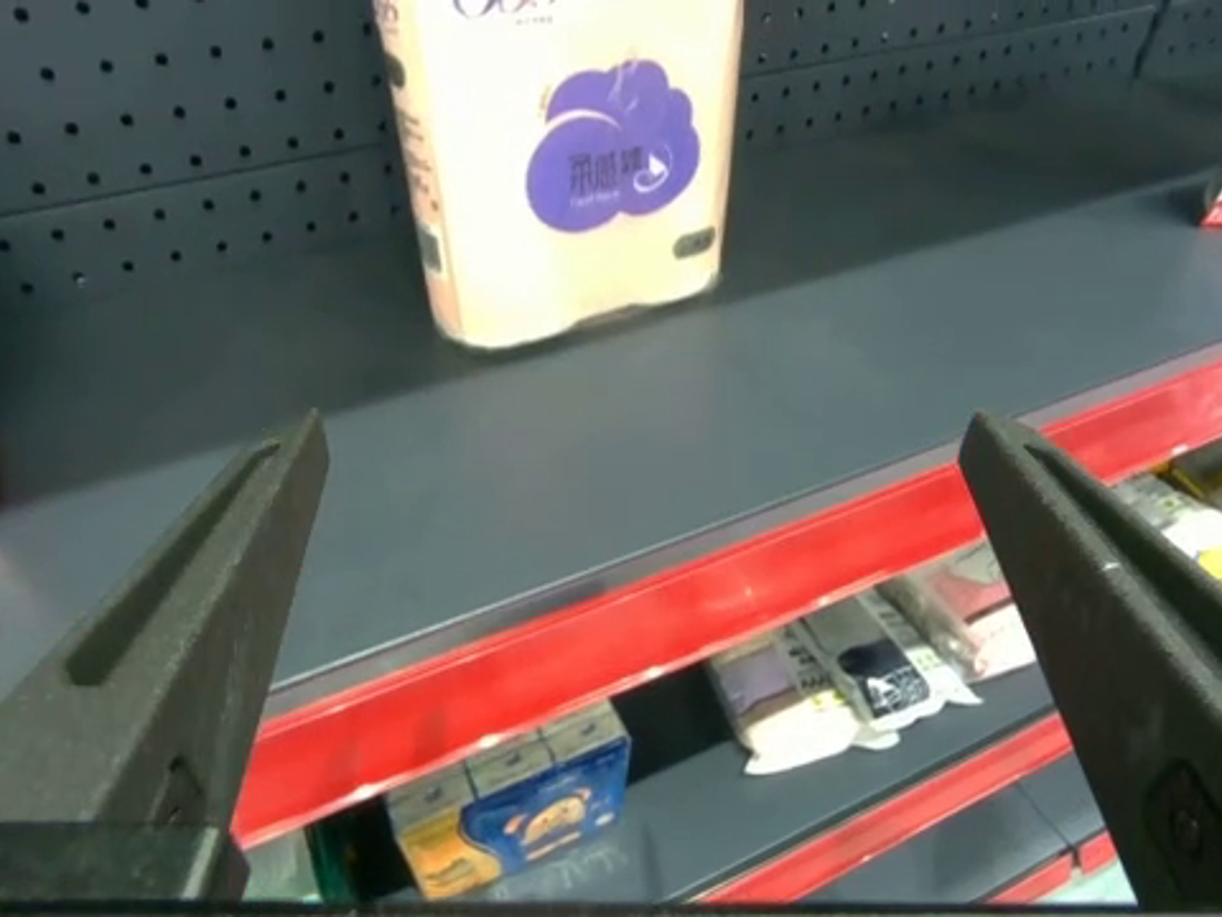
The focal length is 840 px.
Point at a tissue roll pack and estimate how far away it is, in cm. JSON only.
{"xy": [563, 98], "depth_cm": 34.4}
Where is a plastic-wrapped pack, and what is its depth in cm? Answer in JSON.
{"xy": [861, 650], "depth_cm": 68.7}
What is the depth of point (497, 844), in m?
0.576
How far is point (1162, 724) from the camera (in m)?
0.082
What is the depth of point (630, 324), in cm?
42.7
